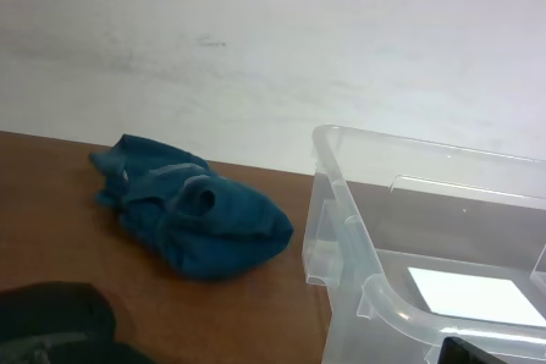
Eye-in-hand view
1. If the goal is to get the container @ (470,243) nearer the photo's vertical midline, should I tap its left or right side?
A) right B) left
A) right
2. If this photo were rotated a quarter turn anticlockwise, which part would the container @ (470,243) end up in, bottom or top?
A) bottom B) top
B) top
